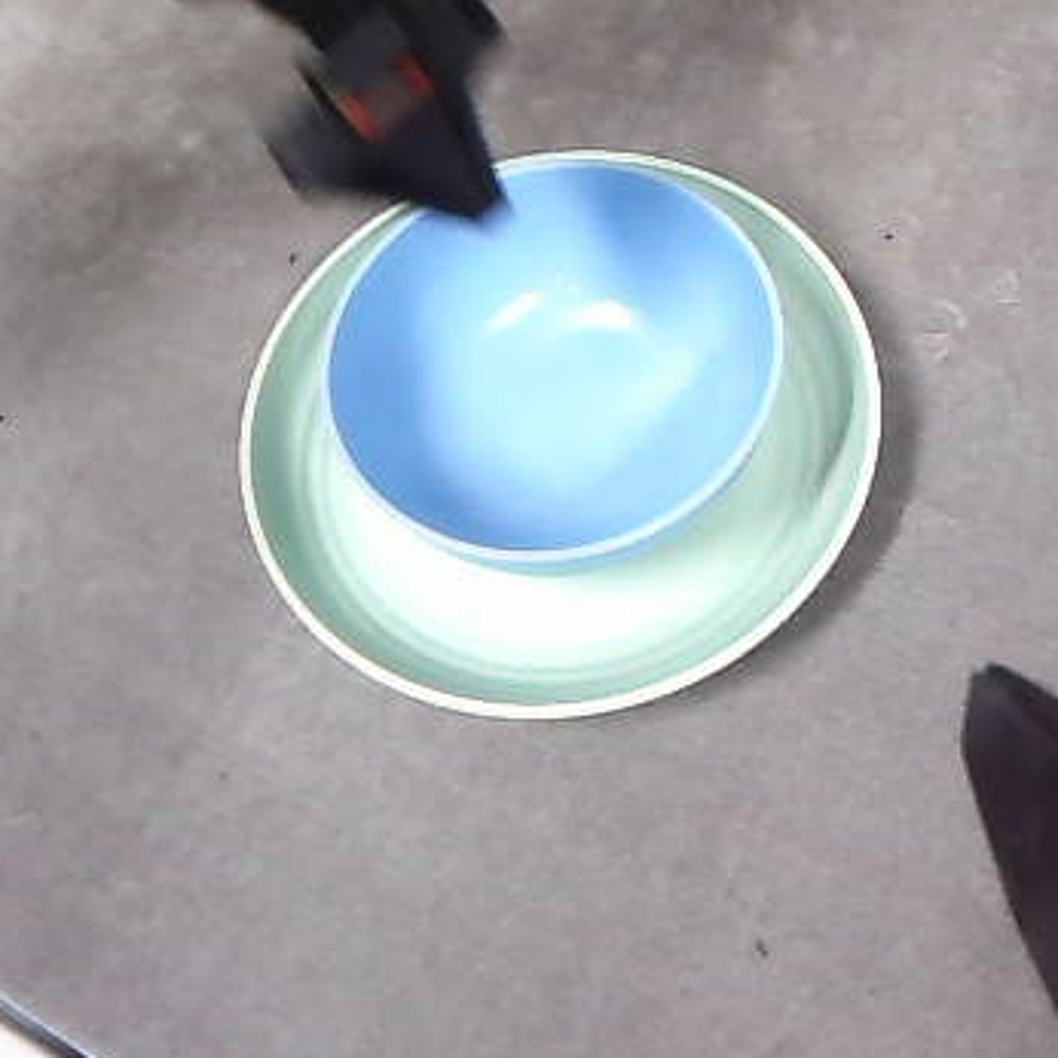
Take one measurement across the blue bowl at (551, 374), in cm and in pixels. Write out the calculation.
Actual size ≈ 13.3 cm
Edges: (356, 466), (758, 258)
Size in the image = √((758 - 356)² + (466 - 258)²) = 453 px
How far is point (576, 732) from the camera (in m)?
0.403
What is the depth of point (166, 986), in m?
0.389
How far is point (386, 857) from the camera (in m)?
0.395
